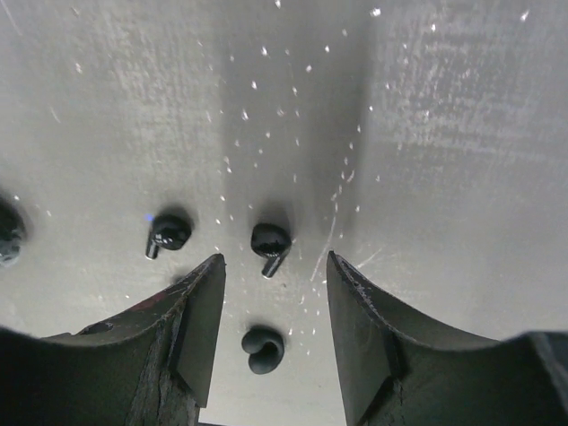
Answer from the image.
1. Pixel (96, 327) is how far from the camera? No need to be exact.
3 in.
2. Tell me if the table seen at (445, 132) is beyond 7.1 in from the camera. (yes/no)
No.
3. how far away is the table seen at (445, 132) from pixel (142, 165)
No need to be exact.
5 in.
